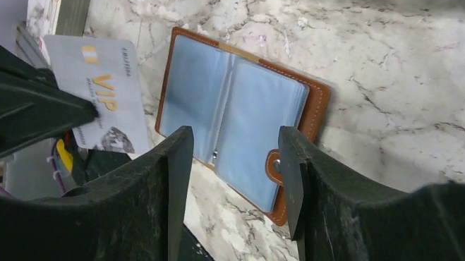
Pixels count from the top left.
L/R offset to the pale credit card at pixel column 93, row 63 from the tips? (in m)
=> 0.085 m to the left.
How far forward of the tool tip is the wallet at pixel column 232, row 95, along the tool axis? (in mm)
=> 65 mm.
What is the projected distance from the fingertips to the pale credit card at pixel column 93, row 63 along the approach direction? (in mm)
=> 48 mm.
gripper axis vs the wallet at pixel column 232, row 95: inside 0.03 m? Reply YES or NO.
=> NO.
